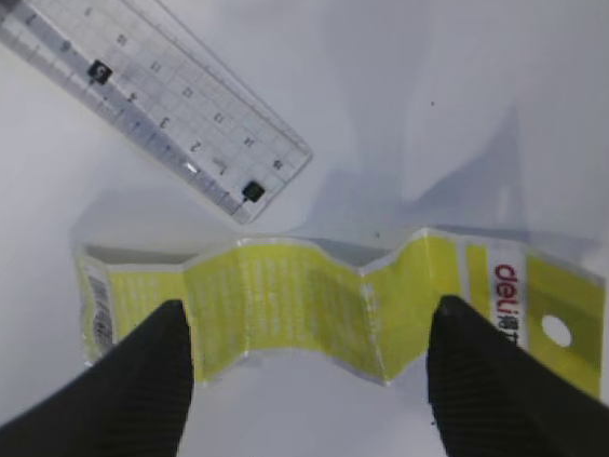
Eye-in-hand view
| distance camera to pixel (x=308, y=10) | 13 cm |
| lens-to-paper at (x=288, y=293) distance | 16 cm |
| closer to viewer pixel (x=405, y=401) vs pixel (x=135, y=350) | pixel (x=135, y=350) |
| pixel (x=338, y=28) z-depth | 13 cm |
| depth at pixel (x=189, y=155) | 15 cm |
